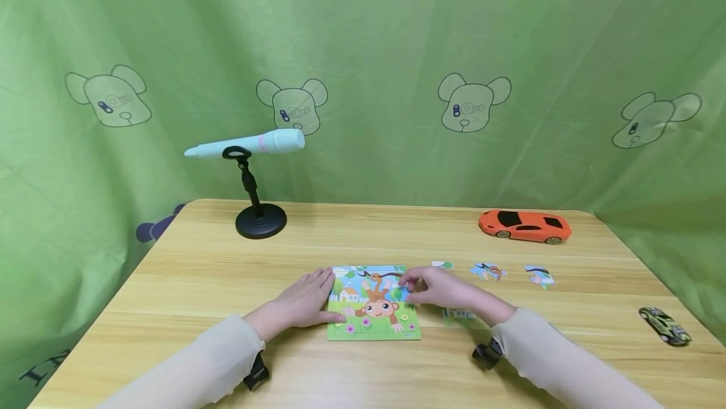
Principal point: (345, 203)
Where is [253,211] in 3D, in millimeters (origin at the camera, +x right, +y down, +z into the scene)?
(-211, 21, 626)

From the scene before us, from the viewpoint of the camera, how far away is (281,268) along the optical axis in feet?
1.748

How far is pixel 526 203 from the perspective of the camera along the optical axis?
2.214 ft

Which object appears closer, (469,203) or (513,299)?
(513,299)

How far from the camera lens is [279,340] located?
0.433 meters

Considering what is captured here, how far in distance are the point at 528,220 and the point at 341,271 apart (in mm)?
414

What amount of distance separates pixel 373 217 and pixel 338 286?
20.7 centimetres

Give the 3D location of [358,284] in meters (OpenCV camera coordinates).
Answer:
(0.022, 0.168, 0.506)

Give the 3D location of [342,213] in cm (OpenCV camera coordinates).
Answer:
(-0.9, 2.7, 65.0)

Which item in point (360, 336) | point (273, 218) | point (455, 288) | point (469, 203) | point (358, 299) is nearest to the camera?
point (455, 288)

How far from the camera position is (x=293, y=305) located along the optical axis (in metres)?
0.388

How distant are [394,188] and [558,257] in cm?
37.2

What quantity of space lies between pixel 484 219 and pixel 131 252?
0.784 meters

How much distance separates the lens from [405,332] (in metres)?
0.437

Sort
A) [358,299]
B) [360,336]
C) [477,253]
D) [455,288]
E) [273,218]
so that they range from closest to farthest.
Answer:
1. [455,288]
2. [360,336]
3. [358,299]
4. [477,253]
5. [273,218]

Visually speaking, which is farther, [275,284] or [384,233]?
[384,233]

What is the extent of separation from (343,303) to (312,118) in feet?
1.234

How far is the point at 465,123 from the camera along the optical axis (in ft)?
1.712

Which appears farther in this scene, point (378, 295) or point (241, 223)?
point (241, 223)

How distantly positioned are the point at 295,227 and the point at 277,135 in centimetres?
25.1

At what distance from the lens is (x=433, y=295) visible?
0.406 meters

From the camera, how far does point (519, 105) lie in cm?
49.3

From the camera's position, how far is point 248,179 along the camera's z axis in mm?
543
